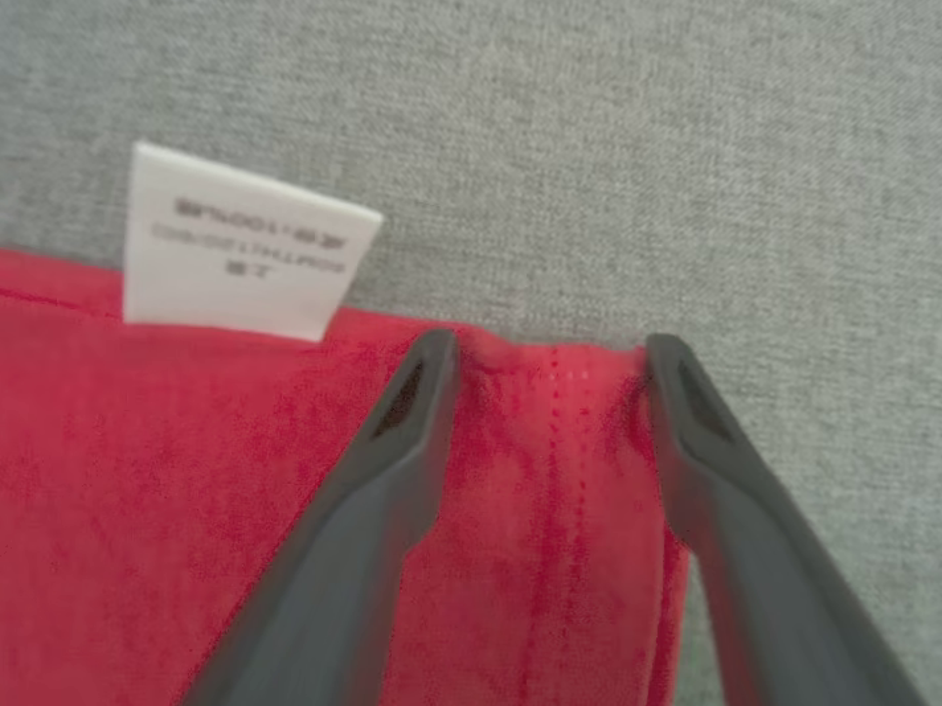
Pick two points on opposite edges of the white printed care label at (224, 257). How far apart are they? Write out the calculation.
Physical size ≈ 2.7 cm
Edge pixels: (128, 230), (345, 291)
Size in pixels = √((345 - 128)² + (291 - 230)²) = 225 px
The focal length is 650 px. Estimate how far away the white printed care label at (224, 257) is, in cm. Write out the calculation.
Depth = focal length · physical size / size in pixels = 650 · 2.7 / 225 = 7.8 cm
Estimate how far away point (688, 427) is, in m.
0.081
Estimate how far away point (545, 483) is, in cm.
10.7
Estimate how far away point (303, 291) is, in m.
0.092
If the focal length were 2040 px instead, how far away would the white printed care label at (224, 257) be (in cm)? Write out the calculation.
Depth = focal length · physical size / size in pixels = 2040 · 2.7 / 225 = 24.5 cm
